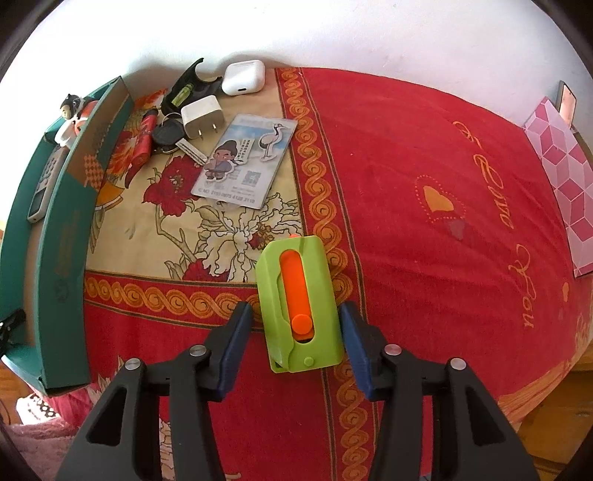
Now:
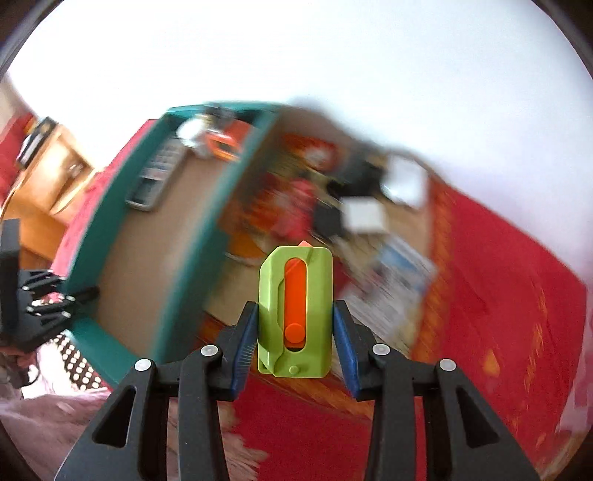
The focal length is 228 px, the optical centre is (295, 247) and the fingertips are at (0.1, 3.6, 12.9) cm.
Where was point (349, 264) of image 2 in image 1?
[196, 155]
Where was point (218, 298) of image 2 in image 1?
[91, 251]
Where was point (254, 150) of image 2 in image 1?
[98, 113]
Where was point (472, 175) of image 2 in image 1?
[312, 45]
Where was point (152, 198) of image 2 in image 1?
[43, 203]
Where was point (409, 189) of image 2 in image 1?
[244, 77]
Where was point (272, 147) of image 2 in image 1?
[124, 111]
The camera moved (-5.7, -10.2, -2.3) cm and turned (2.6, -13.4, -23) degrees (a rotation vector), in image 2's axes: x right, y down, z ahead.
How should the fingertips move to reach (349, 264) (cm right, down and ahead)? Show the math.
Match in image 1: (196, 155)
Lens distortion: too large to triangulate
Depth ≈ 20.3 cm
Right of the camera = (x - centre x) * depth / focal length = (349 - 295) * 20.3 / 228 = 4.8 cm
Down from the camera = (y - centre y) * depth / focal length = (264 - 247) * 20.3 / 228 = 1.5 cm
From the fingertips = (right, down, depth) - fingertips = (4.8, 1.5, 20.3) - (0.1, 3.6, 12.9) = (4.7, -2.1, 7.4) cm
Between the fingers? no
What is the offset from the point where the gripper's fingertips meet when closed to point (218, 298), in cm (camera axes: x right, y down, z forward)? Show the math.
Match in image 1: (91, 251)
Lens distortion: too large to triangulate
Depth ≈ 19.7 cm
Right of the camera ≈ -7.1 cm
Down from the camera ≈ 4.7 cm
From the fingertips = (right, down, depth) - fingertips = (-7.1, 4.7, 19.7) - (0.1, 3.6, 12.9) = (-7.2, 1.1, 6.8) cm
Between the fingers? no
